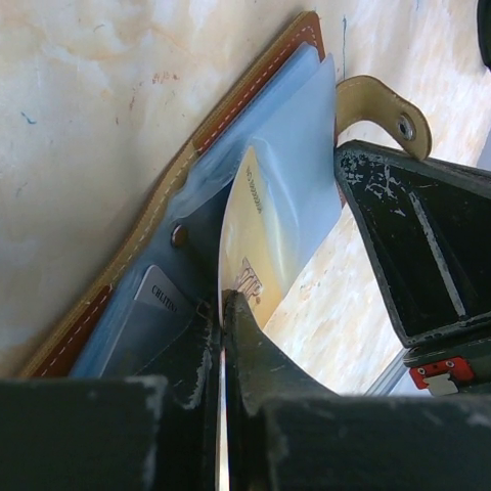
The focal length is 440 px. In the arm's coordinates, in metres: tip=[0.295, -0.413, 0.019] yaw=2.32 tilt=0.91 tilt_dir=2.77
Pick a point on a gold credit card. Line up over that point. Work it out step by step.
Gold credit card: pixel (247, 268)
Spot straight below the gripper: (203, 292)
Error right in the picture ≈ 0.012 m
Error up in the picture ≈ 0.008 m
Picture right, in the arm's axes = (cos(yaw), sin(yaw)) = (cos(2.32), sin(2.32)) = (-0.681, 0.732)
Picture up, in the arm's axes = (-sin(yaw), cos(yaw)) = (-0.732, -0.681)
Move = error right * picture right + error up * picture up = 0.012 * (-0.681, 0.732) + 0.008 * (-0.732, -0.681) = (-0.014, 0.003) m
New position = tip + move = (0.295, -0.413) + (-0.014, 0.003) = (0.281, -0.410) m
Length of the move = sqrt((-0.014)^2 + 0.003^2) = 0.014 m
Lined up already (within 0.02 m)? 0.014 < 0.02, so yes
